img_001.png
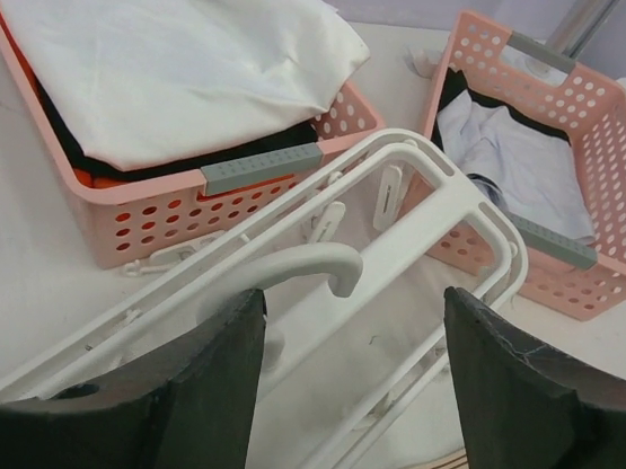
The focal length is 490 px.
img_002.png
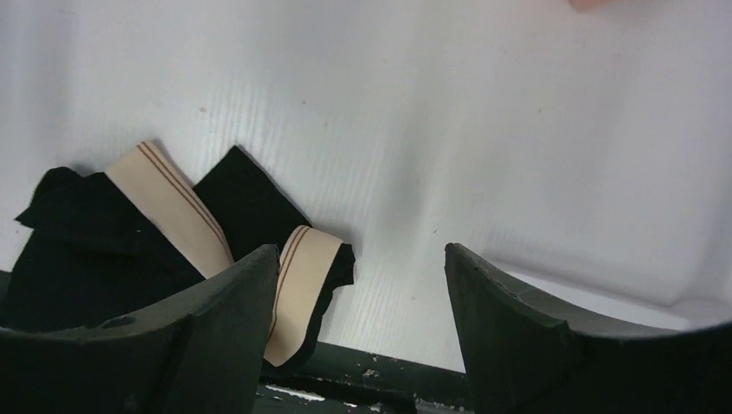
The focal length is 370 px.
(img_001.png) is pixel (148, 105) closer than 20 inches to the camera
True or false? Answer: True
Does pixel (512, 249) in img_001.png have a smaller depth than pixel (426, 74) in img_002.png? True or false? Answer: False
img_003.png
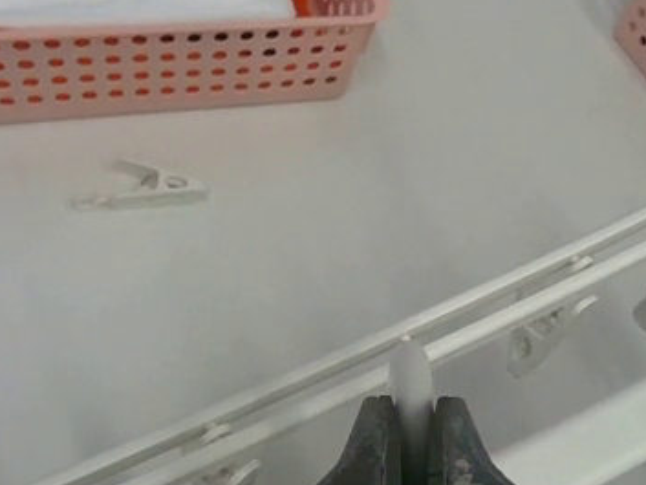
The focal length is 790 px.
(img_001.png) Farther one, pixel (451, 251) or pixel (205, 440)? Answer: Pixel (451, 251)
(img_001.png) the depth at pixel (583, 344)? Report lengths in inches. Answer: 15.4 inches
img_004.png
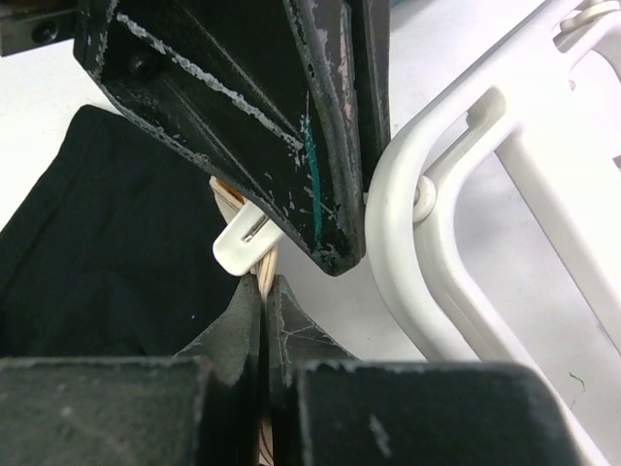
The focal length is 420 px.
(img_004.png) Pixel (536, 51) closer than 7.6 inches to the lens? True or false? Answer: True
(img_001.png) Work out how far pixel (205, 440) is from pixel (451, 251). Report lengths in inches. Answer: 12.4 inches
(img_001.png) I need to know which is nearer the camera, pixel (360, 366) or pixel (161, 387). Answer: Pixel (161, 387)
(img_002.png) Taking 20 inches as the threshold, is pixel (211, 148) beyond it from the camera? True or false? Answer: False
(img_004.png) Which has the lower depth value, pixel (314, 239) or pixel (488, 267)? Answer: Pixel (314, 239)
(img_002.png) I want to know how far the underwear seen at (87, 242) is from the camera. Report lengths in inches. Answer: 9.2 inches
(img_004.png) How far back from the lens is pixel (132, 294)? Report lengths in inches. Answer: 8.1 inches
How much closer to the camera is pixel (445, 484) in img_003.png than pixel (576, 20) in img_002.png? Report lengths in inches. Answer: 5.8 inches
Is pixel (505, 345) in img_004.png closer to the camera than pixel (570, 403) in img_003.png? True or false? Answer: True
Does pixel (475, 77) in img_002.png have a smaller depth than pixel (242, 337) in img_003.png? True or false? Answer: True
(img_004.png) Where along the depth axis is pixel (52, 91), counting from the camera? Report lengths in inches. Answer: 9.3 inches
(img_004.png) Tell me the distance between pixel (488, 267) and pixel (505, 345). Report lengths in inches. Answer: 5.7 inches
